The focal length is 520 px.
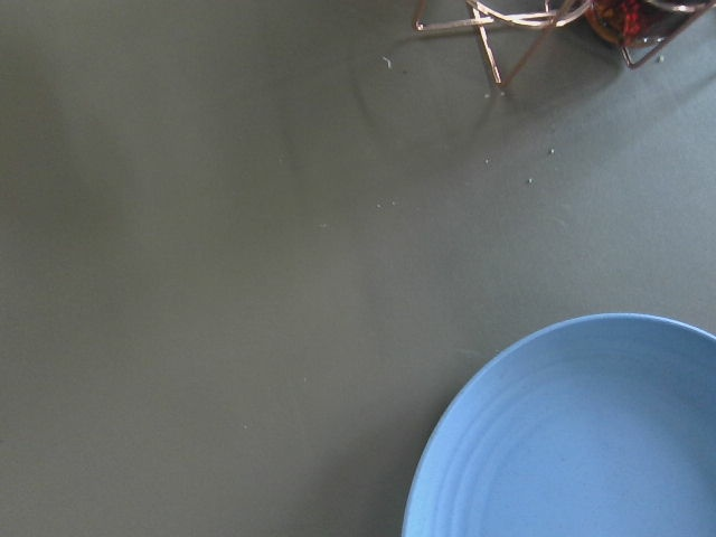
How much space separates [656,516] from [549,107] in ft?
0.754

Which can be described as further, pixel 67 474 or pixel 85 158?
pixel 85 158

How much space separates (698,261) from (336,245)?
21.2 centimetres

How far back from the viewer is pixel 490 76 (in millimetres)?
307

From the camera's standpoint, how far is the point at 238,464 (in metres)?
0.246

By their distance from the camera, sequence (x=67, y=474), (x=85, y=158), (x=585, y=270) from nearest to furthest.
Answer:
(x=67, y=474) < (x=85, y=158) < (x=585, y=270)

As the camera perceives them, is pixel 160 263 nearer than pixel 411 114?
Yes

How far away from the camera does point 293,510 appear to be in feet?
0.806

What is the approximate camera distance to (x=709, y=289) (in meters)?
0.299

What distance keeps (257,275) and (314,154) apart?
7.3cm

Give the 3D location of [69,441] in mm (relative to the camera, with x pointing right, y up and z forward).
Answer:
(-133, -79, 239)

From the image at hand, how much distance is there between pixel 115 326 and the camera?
0.825 feet

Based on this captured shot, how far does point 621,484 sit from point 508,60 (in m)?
0.244

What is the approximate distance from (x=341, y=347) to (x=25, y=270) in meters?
0.159

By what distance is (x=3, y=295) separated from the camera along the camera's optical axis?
0.811 ft

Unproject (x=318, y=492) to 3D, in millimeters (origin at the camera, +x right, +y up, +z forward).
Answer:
(-19, -106, 249)

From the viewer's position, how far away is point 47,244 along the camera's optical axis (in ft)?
0.836

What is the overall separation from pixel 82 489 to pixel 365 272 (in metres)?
0.167

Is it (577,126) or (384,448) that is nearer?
(384,448)

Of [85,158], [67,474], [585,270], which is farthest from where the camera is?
[585,270]

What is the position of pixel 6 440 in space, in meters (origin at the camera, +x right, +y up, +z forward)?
(-0.160, -0.077, 0.235)

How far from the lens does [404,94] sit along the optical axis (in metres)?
0.297

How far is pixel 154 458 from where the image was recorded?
9.53 inches
